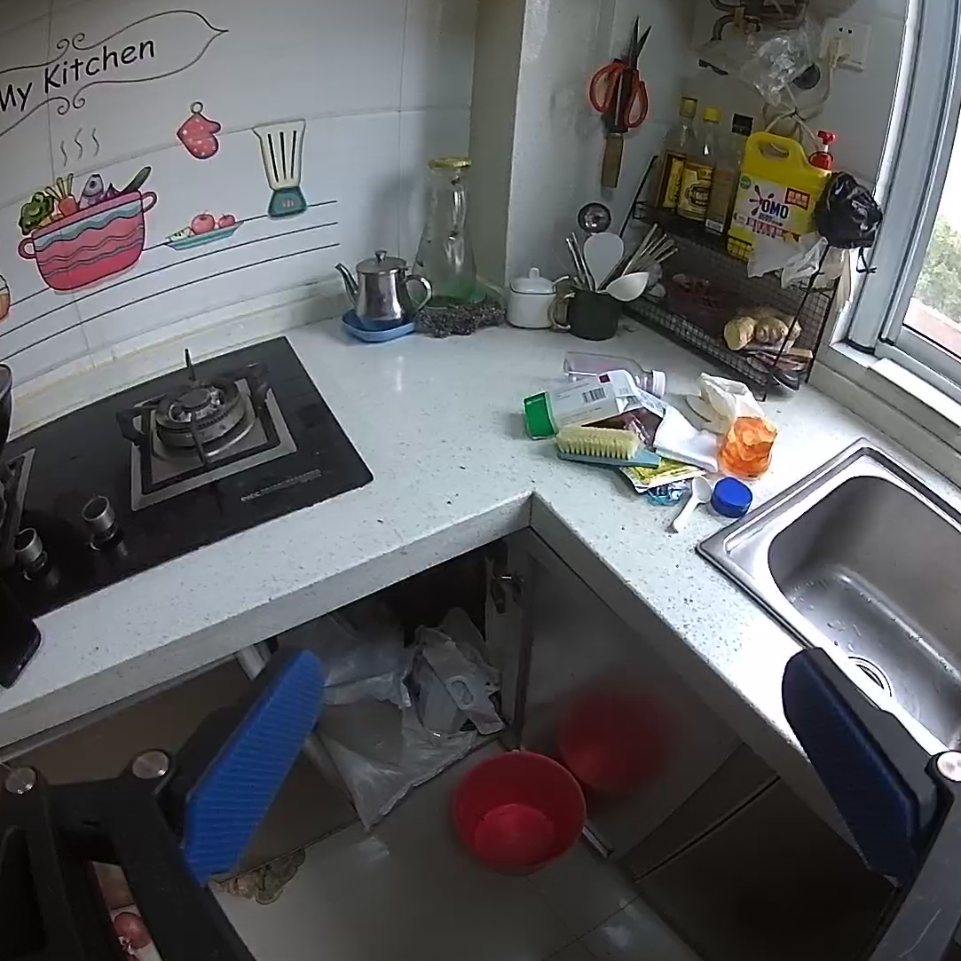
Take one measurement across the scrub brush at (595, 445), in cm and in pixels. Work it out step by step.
Real size: about 10.6 cm
Edge pixels: (555, 441), (653, 452)
Size in the image = sqrt((653 - 555)^2 + (452 - 441)^2) = 99 px
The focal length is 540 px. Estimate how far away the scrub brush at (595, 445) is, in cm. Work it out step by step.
Distance from the camera = focal length * real size / size in the image = 540 * 10.6 / 99 = 57.8 cm
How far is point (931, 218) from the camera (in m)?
0.593
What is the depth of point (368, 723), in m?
0.792
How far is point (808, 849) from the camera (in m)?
0.396
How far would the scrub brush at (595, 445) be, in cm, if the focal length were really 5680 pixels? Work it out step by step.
Distance from the camera = focal length * real size / size in the image = 5680 * 10.6 / 99 = 608.2 cm
